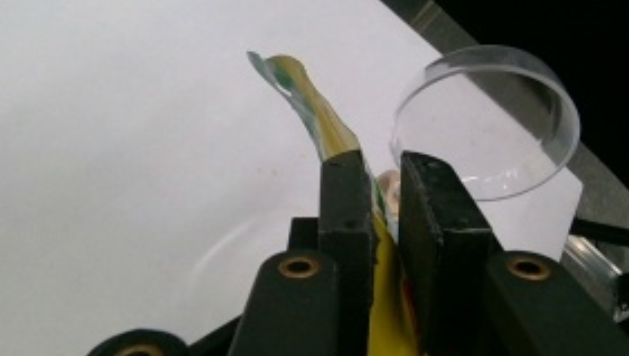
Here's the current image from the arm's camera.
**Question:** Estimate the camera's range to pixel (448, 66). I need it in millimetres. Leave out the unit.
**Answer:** 191

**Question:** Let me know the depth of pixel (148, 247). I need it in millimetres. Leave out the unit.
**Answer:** 280

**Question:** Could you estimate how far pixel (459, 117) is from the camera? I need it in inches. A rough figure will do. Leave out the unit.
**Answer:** 9

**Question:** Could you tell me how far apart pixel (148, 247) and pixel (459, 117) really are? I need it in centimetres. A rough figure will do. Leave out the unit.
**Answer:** 18

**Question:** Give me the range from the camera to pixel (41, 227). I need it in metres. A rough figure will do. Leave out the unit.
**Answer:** 0.26

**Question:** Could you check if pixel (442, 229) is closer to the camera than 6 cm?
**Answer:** no

